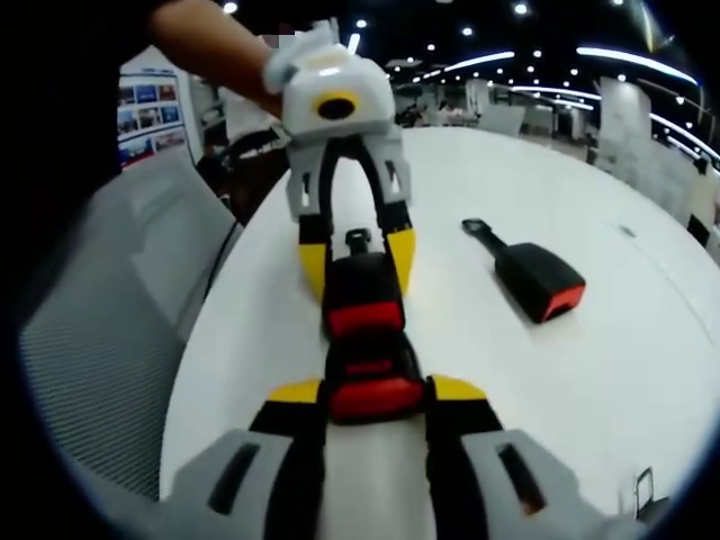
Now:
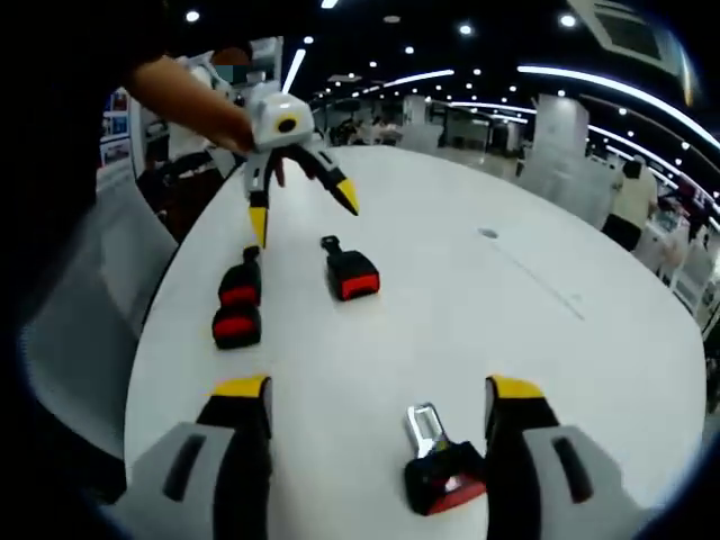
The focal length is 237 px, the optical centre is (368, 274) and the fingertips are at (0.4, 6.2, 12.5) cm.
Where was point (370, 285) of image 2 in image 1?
[571, 300]
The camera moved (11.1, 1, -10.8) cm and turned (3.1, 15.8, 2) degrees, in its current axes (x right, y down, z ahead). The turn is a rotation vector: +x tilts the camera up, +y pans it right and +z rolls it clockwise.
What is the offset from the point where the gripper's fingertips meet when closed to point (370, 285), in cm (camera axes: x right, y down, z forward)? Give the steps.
In image 1: (571, 300)
Lens distortion: too large to triangulate
Depth by eye ≈ 26.8 cm
Right of the camera = (x - centre x) * depth / focal length = (370 - 368) * 26.8 / 237 = 0.2 cm
Down from the camera = (y - centre y) * depth / focal length = (285 - 274) * 26.8 / 237 = 1.2 cm
From the fingertips = (right, down, depth) - fingertips = (0.2, 1.2, 26.8) - (0.4, 6.2, 12.5) = (-0.2, -5.0, 14.3) cm
Between the fingers? no
